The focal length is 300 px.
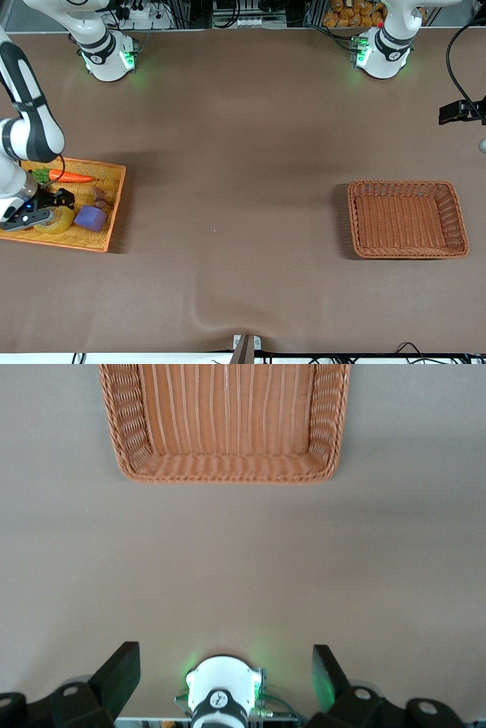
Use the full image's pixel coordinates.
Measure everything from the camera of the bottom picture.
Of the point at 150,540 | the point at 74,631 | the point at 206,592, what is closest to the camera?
the point at 150,540

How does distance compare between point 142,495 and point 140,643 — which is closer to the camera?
point 142,495

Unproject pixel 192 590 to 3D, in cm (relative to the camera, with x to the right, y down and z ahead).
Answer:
(-11.3, 8.8, 63.0)

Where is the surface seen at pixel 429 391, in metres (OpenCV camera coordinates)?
(0.294, -0.252, 0.466)

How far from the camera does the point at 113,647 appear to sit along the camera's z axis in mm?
703

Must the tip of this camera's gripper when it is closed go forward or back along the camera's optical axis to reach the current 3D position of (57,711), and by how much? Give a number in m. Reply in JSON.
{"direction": "back", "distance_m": 0.068}

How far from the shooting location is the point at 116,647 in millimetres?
702

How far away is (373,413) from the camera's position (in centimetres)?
48.0

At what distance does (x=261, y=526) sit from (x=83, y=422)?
1.159ft

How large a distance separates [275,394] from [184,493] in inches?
8.90

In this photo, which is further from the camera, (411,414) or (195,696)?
(195,696)

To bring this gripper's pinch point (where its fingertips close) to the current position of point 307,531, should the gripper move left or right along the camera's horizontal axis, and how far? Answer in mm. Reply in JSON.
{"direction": "right", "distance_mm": 130}

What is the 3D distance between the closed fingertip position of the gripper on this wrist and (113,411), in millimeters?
410

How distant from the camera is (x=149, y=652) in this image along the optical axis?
27.91 inches

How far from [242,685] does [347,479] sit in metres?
0.506

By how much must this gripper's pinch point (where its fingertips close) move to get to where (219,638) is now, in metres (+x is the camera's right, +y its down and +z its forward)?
(-0.051, 0.146, 0.523)

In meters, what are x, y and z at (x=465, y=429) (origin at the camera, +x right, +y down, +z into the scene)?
(0.370, -0.202, 0.490)

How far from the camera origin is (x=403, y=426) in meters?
0.488

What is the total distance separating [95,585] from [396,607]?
65.7cm

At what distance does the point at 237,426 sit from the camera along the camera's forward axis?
1.596ft

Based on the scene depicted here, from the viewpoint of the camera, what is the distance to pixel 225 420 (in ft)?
1.581

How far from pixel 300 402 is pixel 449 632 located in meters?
0.615

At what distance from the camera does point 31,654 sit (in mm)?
713

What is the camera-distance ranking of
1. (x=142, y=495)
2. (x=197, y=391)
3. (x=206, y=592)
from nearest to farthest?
(x=197, y=391), (x=142, y=495), (x=206, y=592)

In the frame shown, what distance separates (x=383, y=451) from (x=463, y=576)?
33.2 centimetres

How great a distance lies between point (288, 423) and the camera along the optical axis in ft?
1.586
